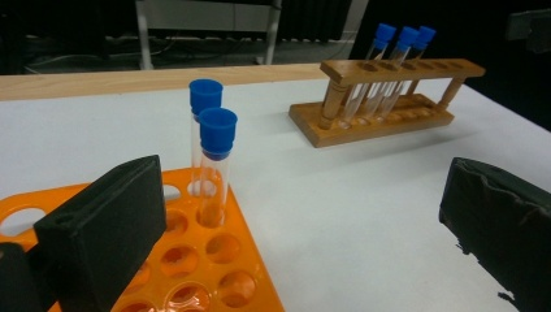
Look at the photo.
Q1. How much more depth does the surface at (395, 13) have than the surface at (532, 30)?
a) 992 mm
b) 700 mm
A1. a

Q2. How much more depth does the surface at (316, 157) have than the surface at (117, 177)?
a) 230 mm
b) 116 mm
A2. a

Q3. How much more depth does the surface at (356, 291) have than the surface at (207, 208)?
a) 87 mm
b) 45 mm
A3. b

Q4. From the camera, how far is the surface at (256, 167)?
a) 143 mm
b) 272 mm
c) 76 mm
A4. b

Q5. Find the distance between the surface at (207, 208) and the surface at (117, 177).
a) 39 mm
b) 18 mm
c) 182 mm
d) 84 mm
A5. d

